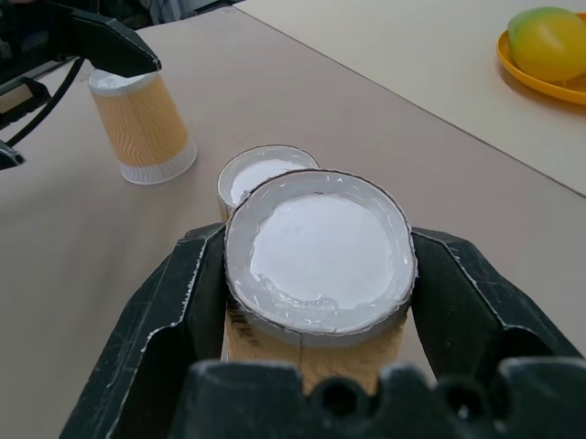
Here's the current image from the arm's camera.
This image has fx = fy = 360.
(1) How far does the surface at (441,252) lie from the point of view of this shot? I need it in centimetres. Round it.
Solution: 8
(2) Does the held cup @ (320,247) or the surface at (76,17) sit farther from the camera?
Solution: surface at (76,17)
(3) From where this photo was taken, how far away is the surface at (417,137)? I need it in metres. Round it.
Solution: 0.33
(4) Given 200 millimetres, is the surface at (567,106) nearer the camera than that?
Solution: No
